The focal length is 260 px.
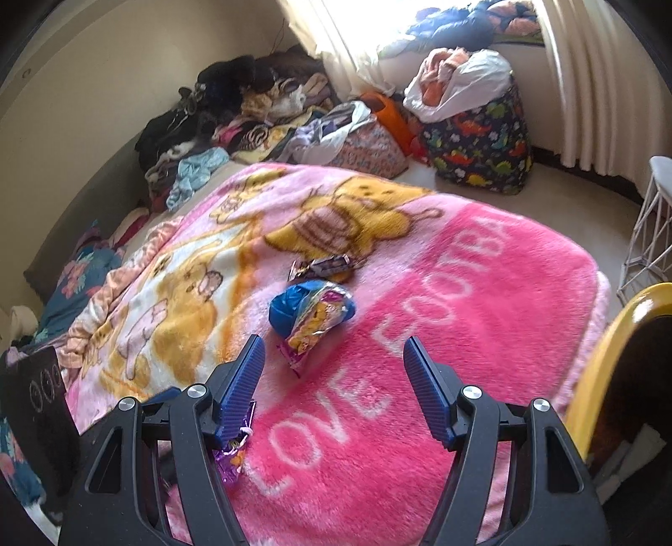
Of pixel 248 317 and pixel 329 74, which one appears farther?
pixel 329 74

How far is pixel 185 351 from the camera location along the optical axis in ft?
0.85

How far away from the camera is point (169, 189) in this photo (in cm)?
115.7

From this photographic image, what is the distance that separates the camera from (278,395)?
0.20 m

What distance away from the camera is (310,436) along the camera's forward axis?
160 millimetres

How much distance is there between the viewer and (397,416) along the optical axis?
15.2 centimetres

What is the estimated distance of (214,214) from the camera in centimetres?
60.8

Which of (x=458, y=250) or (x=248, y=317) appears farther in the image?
(x=248, y=317)

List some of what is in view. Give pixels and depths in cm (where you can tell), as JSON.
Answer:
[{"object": "ball", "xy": [290, 307], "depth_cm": 22.2}, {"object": "yellow-rimmed bin", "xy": [605, 349]}, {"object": "dinosaur-print hamper", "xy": [479, 143], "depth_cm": 78.8}, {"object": "white wire stool", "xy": [655, 227]}]

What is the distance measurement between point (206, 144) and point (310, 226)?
147.1 centimetres

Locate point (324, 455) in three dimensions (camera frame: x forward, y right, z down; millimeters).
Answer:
(145, -7, 122)

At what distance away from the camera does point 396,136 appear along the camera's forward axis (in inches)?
52.02

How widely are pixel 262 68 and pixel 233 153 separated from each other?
58.7 centimetres

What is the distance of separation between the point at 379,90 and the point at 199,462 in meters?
1.74

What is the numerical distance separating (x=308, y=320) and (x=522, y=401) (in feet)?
0.56

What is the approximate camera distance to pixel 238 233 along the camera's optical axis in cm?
44.3

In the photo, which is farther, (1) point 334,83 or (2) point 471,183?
(1) point 334,83

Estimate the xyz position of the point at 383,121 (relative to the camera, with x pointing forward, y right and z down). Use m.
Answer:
(1.247, 0.276, -0.869)
